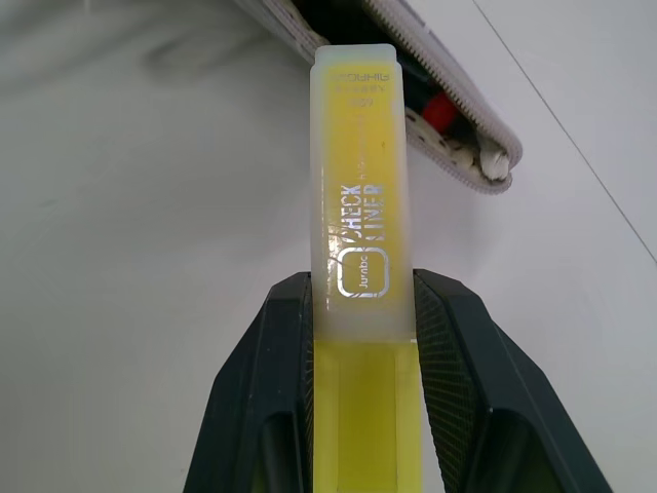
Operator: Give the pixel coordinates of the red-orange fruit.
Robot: I can't answer that: there isn't a red-orange fruit in the photo.
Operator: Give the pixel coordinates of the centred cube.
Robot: This image doesn't seem to have a centred cube in it.
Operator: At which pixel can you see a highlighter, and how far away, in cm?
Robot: 354,205, 9.6 cm
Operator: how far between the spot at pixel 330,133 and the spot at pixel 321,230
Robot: About 2.5 cm.
